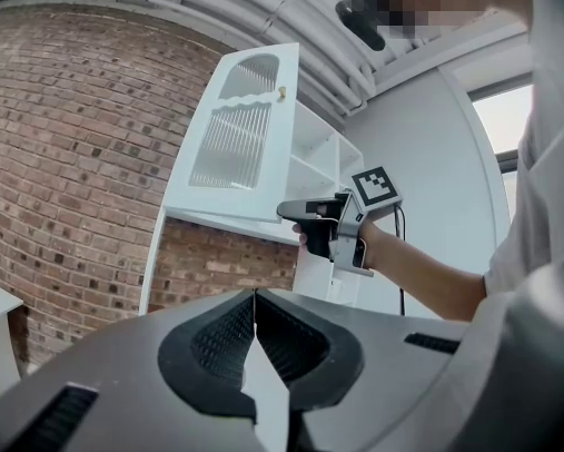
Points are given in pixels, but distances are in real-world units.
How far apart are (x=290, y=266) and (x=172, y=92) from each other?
119.6 centimetres

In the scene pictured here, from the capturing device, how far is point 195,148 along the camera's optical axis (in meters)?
0.38

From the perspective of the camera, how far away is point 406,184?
1.08 meters

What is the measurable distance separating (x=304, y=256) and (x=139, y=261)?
787 millimetres

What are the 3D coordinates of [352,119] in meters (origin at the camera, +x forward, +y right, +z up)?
(1.529, 0.768, 1.081)

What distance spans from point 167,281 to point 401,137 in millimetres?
1803

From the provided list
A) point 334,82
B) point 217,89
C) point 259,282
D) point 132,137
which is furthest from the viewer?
point 334,82

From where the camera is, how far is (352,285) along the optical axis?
94.1cm

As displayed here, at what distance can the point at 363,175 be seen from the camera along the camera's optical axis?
238mm

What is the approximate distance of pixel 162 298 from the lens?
0.59 meters

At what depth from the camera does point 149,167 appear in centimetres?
55.7

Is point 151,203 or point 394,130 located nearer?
point 151,203

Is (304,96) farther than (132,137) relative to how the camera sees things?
Yes

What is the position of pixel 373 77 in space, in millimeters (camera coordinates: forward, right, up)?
(1146, 903, 1320)

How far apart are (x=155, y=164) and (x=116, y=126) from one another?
269 mm

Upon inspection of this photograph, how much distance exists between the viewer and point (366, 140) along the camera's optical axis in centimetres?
138.1

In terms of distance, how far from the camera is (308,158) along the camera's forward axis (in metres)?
1.02

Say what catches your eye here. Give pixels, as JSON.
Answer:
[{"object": "white cabinet door", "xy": [238, 126]}, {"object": "brick wall", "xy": [45, 149]}]
